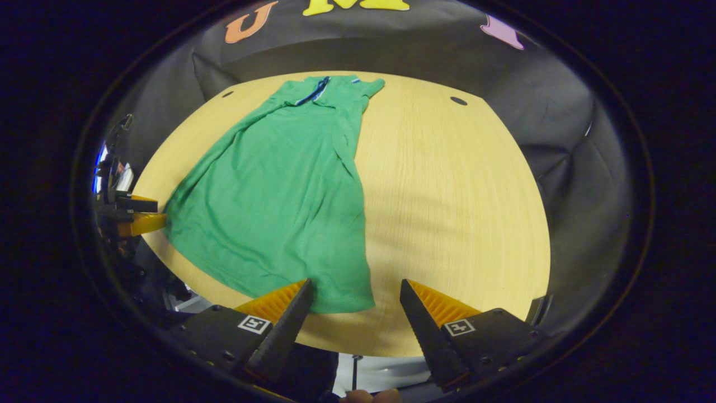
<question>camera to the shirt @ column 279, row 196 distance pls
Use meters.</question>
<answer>0.205 meters</answer>
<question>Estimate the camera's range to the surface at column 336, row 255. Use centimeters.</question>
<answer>17.4 centimeters</answer>
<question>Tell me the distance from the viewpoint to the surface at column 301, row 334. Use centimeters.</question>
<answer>13.1 centimeters</answer>
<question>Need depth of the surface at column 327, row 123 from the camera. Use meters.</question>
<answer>0.274 meters</answer>
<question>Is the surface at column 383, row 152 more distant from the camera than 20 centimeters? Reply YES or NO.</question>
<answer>YES</answer>
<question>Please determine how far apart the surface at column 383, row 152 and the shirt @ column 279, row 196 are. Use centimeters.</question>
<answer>15.7 centimeters</answer>
